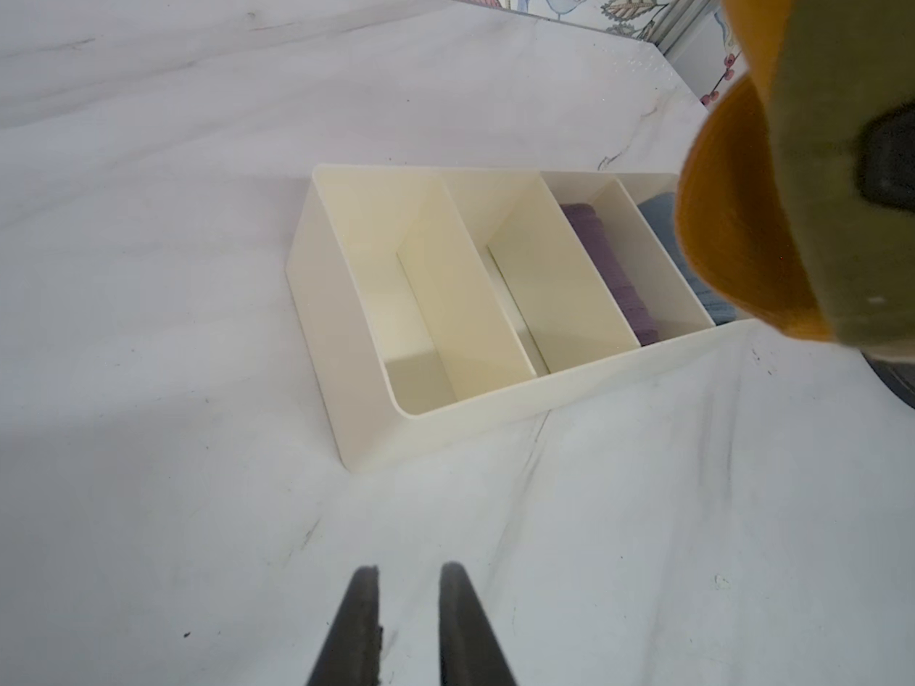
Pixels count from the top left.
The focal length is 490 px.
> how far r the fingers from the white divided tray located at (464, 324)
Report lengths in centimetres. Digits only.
16.2
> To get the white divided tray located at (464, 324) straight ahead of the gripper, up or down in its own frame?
down
